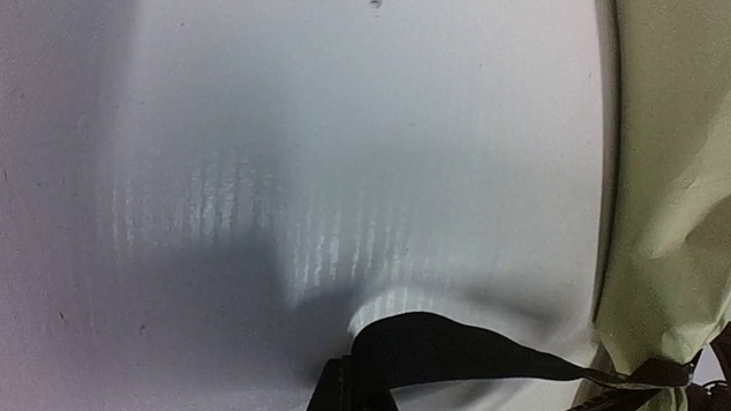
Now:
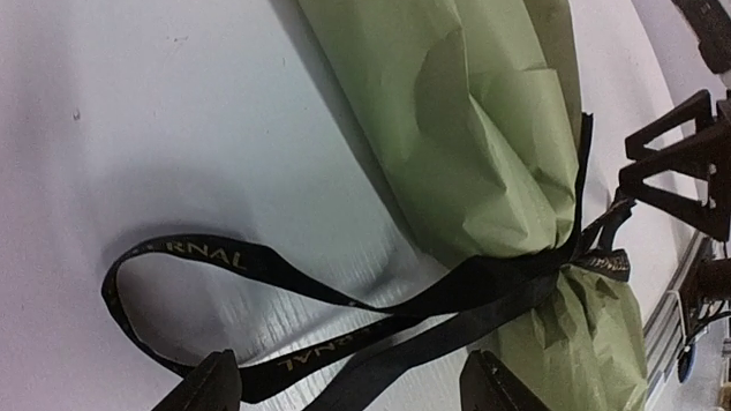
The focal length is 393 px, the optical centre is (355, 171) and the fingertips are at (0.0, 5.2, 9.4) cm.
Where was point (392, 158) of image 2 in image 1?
[641, 249]
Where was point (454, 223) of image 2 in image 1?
[659, 328]
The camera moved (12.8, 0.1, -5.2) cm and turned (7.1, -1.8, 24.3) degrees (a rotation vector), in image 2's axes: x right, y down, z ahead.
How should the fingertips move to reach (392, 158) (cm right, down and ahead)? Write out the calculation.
In image 1: (641, 249)
Lens distortion: too large to triangulate
Depth ≈ 19.3 cm
Right of the camera = (x − centre x) × depth / focal length = (392 − 355) × 19.3 / 393 = 1.8 cm
Down from the camera = (y − centre y) × depth / focal length = (158 − 171) × 19.3 / 393 = -0.6 cm
Offset = (right, down, depth) − fingertips = (1.8, -0.6, 19.3) − (0.0, 5.2, 9.4) = (1.8, -5.8, 9.9) cm
If I closed now, would that point be between the fingertips? no
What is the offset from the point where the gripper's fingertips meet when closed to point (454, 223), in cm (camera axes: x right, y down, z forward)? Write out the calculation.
In image 1: (659, 328)
Lens distortion: too large to triangulate
Depth ≈ 18.3 cm
Right of the camera = (x − centre x) × depth / focal length = (454 − 355) × 18.3 / 393 = 4.6 cm
Down from the camera = (y − centre y) × depth / focal length = (223 − 171) × 18.3 / 393 = 2.4 cm
Offset = (right, down, depth) − fingertips = (4.6, 2.4, 18.3) − (0.0, 5.2, 9.4) = (4.6, -2.8, 8.9) cm
If I closed now, would that point be between the fingertips? no
